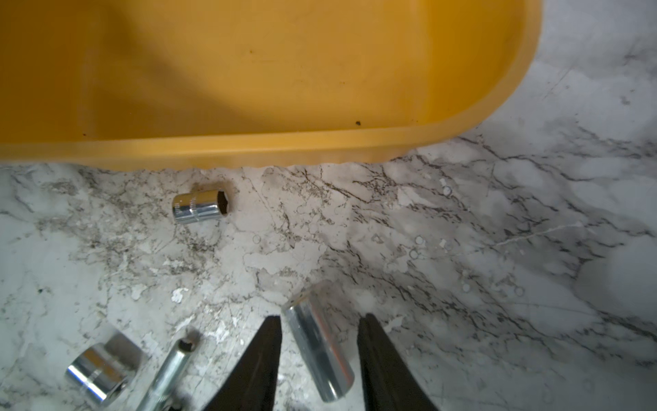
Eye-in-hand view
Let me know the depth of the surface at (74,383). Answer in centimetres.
11.8
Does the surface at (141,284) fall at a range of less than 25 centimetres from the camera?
yes
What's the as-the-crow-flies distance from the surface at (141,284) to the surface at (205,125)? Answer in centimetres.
9.7
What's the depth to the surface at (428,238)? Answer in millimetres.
133
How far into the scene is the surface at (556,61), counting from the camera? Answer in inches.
5.6
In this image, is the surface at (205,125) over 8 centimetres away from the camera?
yes
